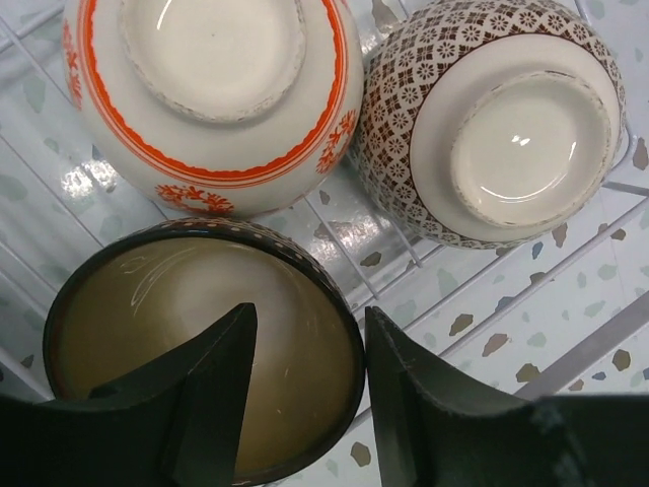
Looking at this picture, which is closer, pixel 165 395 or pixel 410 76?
pixel 165 395

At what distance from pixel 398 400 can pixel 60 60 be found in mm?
210

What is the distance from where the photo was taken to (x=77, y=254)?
20.2cm

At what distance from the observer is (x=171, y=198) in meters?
0.140

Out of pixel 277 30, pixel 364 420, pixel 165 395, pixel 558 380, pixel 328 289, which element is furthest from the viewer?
pixel 558 380

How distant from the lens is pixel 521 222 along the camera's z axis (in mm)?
141

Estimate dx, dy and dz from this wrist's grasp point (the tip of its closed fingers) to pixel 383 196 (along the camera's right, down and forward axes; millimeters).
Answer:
(31, -47, 27)

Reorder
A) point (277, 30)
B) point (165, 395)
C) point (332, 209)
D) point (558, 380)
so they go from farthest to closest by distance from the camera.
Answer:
point (558, 380) > point (332, 209) > point (277, 30) > point (165, 395)

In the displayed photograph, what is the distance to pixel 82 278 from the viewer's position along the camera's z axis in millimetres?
127

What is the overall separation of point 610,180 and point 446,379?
0.244 m

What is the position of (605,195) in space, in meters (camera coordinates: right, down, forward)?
(0.179, -0.034, 0.255)

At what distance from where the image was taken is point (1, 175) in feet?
0.616

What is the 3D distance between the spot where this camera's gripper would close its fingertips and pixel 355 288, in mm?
91

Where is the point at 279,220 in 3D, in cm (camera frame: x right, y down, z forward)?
(-2.8, -1.4, 21.8)

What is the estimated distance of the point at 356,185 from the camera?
222 mm

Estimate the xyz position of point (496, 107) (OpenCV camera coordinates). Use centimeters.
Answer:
(5.4, -4.6, 12.8)

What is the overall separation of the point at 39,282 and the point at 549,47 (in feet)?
0.815

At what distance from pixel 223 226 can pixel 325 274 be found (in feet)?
0.126

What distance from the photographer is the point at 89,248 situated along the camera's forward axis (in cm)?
20.3

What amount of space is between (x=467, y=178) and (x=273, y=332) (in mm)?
99

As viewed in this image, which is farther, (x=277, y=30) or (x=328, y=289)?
(x=328, y=289)

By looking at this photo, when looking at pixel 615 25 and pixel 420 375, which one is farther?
pixel 615 25

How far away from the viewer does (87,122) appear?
0.127m

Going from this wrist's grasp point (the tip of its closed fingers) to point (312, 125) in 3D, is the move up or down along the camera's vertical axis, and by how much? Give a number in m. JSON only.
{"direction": "up", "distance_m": 0.064}

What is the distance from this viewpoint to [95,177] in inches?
7.71

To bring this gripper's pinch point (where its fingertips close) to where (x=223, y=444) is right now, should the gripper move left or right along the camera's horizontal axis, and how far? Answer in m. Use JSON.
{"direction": "left", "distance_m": 0.020}

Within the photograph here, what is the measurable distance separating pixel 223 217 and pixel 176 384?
0.085 m
